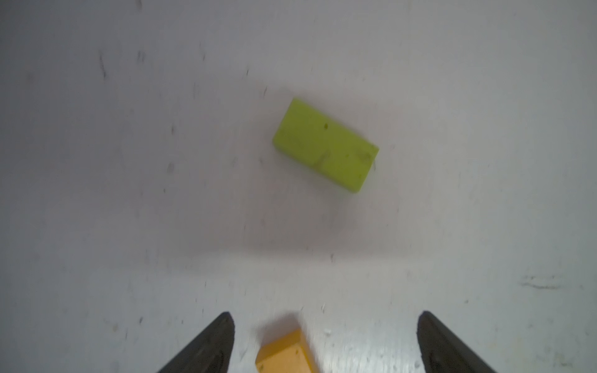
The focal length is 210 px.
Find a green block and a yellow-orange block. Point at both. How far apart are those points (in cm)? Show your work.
Green block: pixel (312, 137), depth ≈ 12.6 cm
Yellow-orange block: pixel (284, 356), depth ≈ 12.6 cm
Gap across the image ≈ 12.5 cm
Depth gap = 12.6 − 12.6 = 0.0 cm
Straight-line distance = √(gap across the image² + depth gap²) = √(12.5² + 0.0²) = 12.5 cm
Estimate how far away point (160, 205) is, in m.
0.133
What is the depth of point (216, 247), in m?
0.135
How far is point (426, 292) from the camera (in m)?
0.146
